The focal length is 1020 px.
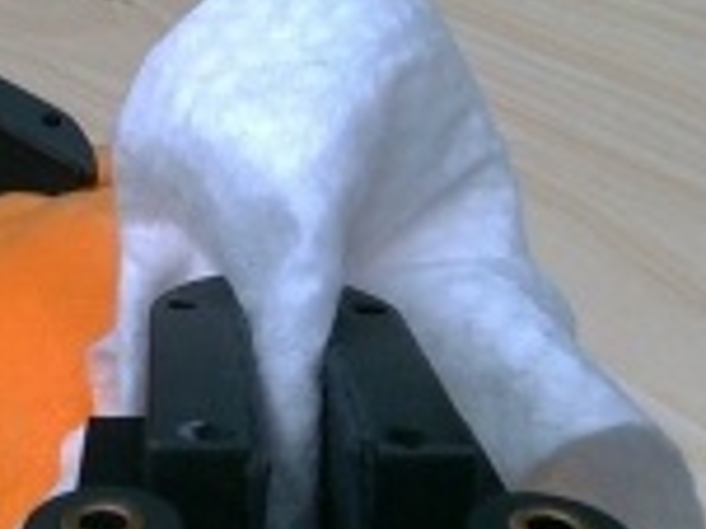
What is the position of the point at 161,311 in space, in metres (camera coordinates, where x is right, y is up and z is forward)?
(-0.018, -0.004, 0.091)

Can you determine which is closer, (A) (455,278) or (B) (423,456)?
(B) (423,456)

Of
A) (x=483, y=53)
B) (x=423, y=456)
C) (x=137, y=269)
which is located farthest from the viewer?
(x=483, y=53)

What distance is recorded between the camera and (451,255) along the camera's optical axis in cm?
12.1

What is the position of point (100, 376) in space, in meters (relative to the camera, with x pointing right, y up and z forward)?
(-0.026, -0.012, 0.103)

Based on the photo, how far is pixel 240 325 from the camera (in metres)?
0.09

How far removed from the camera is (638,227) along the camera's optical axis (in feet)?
0.84

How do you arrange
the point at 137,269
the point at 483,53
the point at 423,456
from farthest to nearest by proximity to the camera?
1. the point at 483,53
2. the point at 137,269
3. the point at 423,456

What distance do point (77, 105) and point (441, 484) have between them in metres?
0.27

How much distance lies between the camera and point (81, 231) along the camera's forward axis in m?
0.12

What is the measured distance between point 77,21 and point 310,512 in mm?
305

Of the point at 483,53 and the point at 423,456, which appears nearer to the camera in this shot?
the point at 423,456

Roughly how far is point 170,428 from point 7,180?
97 mm

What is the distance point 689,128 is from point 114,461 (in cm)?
23.2

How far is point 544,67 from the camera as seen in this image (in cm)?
30.8

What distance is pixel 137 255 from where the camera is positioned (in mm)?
108

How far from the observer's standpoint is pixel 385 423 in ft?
0.25

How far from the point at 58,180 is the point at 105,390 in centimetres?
6.0

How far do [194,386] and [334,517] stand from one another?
0.050 feet

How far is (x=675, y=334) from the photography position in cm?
23.1

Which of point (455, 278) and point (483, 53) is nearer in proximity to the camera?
point (455, 278)

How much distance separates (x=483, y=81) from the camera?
0.997 ft

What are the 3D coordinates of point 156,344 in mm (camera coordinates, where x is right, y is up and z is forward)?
(-17, -7, 85)
